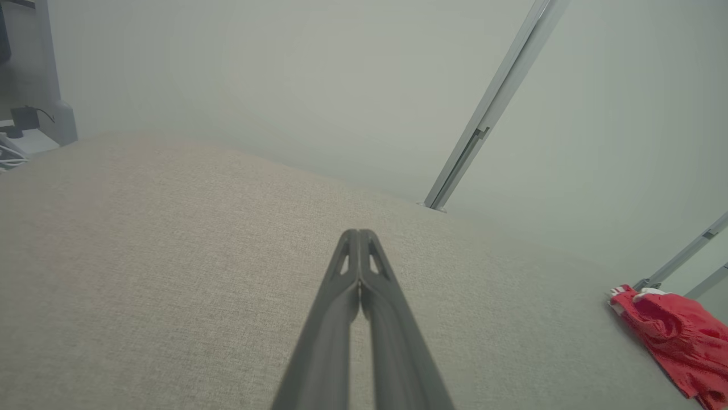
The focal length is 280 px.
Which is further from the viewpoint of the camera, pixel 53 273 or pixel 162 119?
pixel 162 119

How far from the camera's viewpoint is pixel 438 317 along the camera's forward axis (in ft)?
0.96

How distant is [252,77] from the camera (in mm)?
632

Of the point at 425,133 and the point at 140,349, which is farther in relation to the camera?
the point at 425,133

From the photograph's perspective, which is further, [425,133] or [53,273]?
[425,133]

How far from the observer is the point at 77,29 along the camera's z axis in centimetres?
54.7

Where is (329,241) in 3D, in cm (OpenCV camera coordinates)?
(-4.1, 2.8, 33.2)

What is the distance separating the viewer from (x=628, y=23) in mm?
601

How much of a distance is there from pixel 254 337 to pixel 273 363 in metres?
0.03

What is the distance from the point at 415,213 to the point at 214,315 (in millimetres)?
346

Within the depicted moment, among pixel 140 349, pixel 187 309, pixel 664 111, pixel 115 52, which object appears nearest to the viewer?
pixel 140 349

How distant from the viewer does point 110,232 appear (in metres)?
0.24

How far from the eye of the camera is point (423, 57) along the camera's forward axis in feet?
2.07

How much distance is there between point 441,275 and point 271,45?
0.59 metres

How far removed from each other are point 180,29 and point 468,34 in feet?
2.04

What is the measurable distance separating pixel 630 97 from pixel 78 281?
109.7 centimetres

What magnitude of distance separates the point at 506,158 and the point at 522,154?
0.05 m

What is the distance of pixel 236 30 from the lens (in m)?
0.58

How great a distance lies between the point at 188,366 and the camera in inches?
7.31

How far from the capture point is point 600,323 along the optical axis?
392mm

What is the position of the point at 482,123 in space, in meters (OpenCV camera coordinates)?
(0.315, -0.250, 0.736)

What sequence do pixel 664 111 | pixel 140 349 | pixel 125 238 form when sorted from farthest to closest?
1. pixel 664 111
2. pixel 125 238
3. pixel 140 349

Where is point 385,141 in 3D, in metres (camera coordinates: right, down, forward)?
(0.058, -0.203, 0.740)
